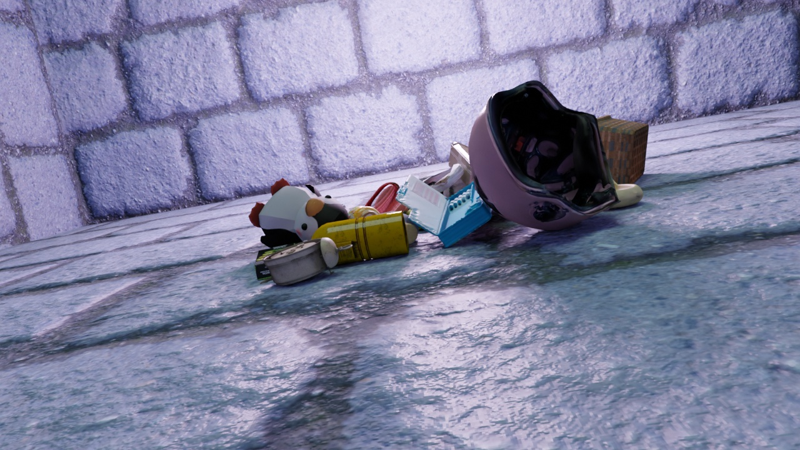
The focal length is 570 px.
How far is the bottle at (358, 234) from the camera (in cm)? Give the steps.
Edge pixels: (313, 238), (406, 224)
Real size ≈ 14.9 cm
Size in the image = √((406 − 313)² + (238 − 224)²) = 94 px
Distance = focal length × real size ÷ size in the image = 570 × 14.9 ÷ 94 = 90.4 cm
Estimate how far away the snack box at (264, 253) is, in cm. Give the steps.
Edge pixels: (257, 280), (296, 243)
Real size ≈ 9.2 cm
Size in the image = √((296 − 257)² + (280 − 243)²) = 54 px
Distance = focal length × real size ÷ size in the image = 570 × 9.2 ÷ 54 = 97.1 cm
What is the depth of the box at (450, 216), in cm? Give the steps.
Edge pixels: (410, 176), (456, 242)
Real size ≈ 14.0 cm
Size in the image = √((456 − 410)² + (242 − 176)²) = 80 px
Distance = focal length × real size ÷ size in the image = 570 × 14.0 ÷ 80 = 99.8 cm
